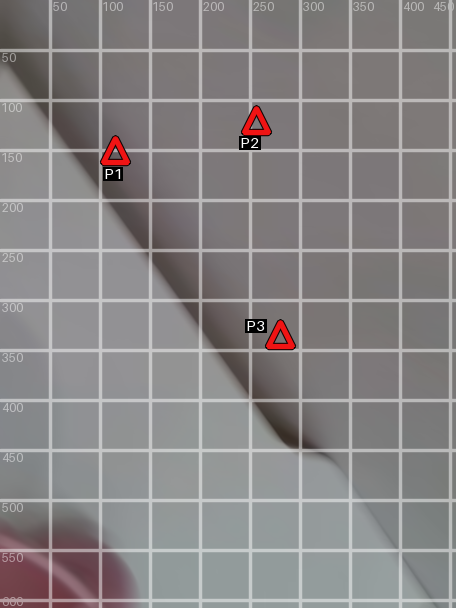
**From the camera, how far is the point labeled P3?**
Around 43.4 cm

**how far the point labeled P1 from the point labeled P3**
Around 13.9 cm

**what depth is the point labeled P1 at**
Around 39.6 cm

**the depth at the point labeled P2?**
Around 30.9 cm

